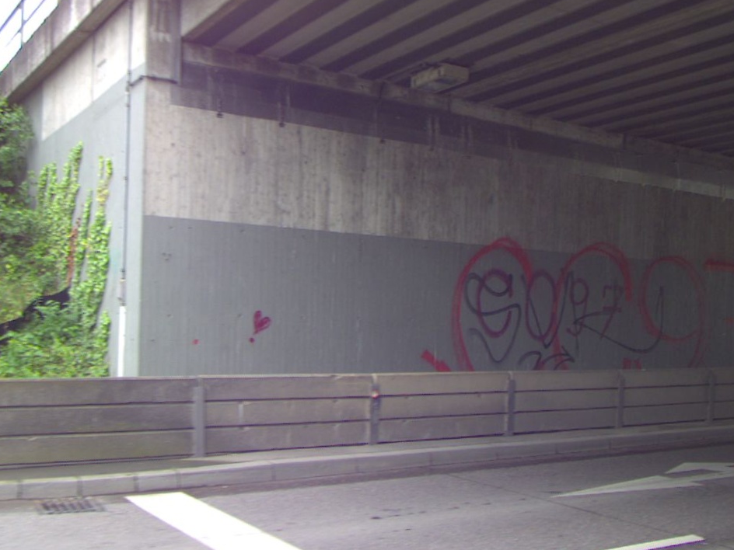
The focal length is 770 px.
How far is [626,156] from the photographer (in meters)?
15.7

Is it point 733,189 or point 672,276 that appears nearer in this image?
point 672,276

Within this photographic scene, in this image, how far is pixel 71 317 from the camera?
11.0 metres

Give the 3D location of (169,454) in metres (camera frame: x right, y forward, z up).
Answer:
(-1.86, 7.00, -1.63)

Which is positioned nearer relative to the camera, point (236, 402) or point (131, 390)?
point (131, 390)

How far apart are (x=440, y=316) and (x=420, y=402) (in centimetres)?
368

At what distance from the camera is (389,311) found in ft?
39.1

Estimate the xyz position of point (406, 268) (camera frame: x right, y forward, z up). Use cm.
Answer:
(56, 1211, 9)

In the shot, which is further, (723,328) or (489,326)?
(723,328)

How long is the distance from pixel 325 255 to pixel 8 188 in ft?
22.3

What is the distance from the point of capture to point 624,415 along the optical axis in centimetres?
1135

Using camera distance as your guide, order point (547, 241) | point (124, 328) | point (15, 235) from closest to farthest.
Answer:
point (124, 328) < point (15, 235) < point (547, 241)

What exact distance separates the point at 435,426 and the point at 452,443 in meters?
0.41

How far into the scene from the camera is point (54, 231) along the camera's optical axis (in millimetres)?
12054

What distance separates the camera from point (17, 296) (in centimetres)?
1148

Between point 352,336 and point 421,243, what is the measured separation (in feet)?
6.35

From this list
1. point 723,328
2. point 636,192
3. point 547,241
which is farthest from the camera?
point 723,328

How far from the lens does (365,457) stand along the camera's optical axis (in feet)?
26.4

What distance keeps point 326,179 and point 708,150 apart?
960cm

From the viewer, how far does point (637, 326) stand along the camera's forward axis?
15733mm

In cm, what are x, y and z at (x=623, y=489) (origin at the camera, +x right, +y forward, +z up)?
(230, 745, -190)

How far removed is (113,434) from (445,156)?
7535mm

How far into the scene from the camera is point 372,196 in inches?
461
